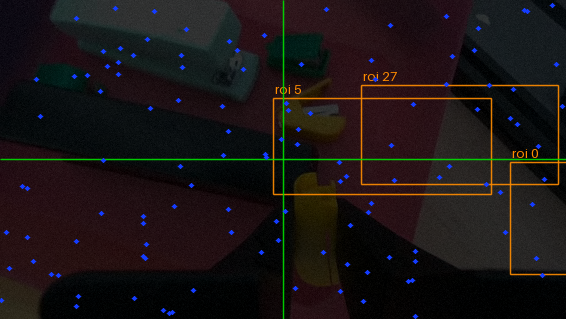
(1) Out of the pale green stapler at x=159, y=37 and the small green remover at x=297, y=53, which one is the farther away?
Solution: the small green remover
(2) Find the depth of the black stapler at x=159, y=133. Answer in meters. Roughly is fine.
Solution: approx. 0.13 m
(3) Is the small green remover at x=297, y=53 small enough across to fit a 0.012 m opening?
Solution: no
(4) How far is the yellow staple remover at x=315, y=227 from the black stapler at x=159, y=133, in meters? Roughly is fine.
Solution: approx. 0.08 m
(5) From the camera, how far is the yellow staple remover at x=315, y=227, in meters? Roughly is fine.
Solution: approx. 0.09 m
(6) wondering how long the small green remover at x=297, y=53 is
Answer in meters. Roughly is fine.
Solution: approx. 0.04 m
